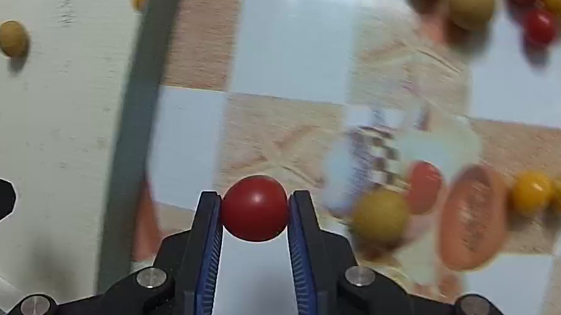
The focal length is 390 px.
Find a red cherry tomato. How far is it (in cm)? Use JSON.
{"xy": [253, 206], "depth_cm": 11.1}
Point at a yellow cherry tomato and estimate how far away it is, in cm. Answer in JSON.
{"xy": [531, 190], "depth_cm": 13.9}
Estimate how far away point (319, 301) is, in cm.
6.7
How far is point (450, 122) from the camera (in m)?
0.17
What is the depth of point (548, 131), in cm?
15.5
